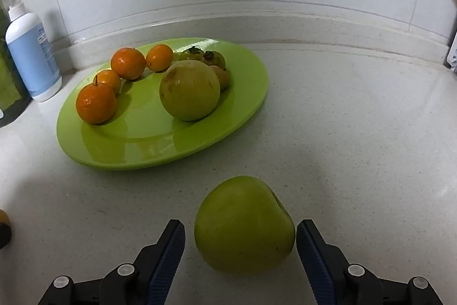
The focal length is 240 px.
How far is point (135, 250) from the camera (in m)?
0.128
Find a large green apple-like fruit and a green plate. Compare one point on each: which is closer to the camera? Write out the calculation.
Large green apple-like fruit: at (244, 226), depth ≈ 9.2 cm
Green plate: at (145, 146), depth ≈ 16.9 cm
Depths: 9.2 < 16.9
Closer to the camera: large green apple-like fruit
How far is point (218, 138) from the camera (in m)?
0.162
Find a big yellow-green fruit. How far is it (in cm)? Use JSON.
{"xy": [189, 90], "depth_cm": 16.3}
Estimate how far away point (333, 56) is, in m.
0.291
